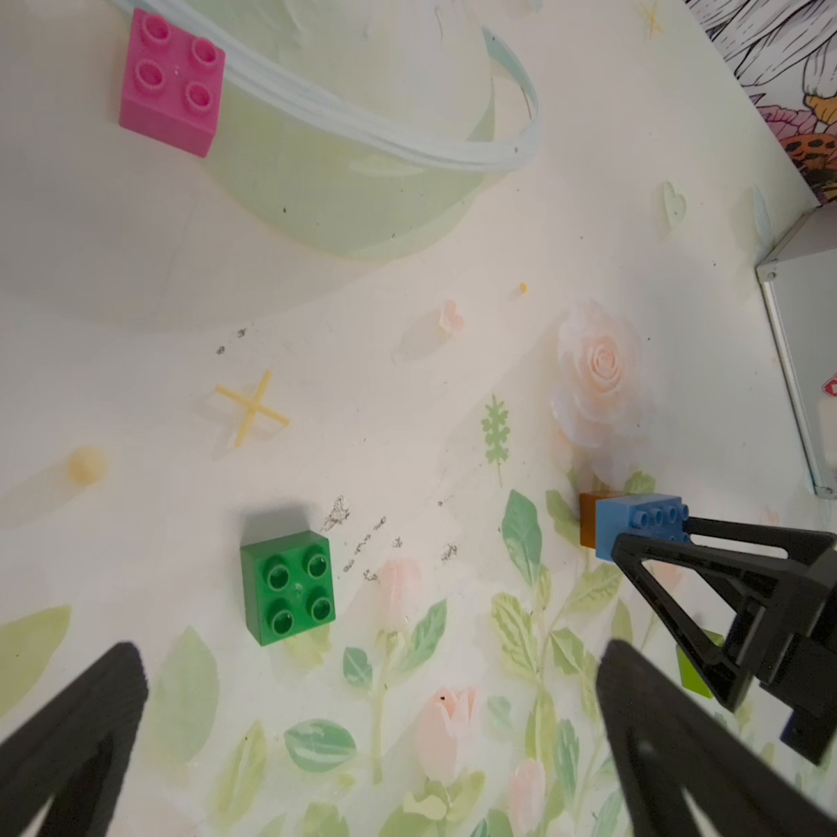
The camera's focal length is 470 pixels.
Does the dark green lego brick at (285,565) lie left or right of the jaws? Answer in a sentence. I'd say left.
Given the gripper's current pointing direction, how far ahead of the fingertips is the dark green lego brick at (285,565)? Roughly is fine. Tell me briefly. About 7 centimetres.
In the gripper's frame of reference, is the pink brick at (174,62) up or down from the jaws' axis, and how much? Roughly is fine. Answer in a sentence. It's 11 centimetres up in the gripper's frame.
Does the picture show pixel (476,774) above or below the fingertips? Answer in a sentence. Pixel (476,774) appears below the fingertips in the picture.
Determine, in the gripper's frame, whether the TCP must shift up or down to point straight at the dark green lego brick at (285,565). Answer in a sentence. Move the gripper down.
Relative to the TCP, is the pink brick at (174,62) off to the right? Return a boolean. False
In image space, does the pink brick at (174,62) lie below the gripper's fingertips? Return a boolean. False.
